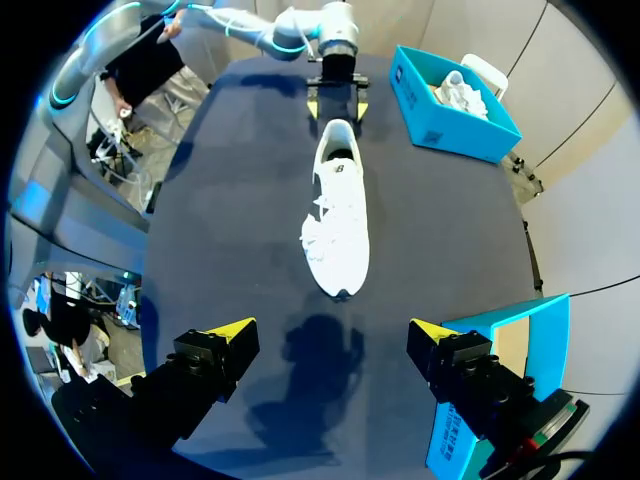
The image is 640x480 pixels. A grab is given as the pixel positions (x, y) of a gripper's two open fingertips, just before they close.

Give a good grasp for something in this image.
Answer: [[311, 205], [368, 204]]

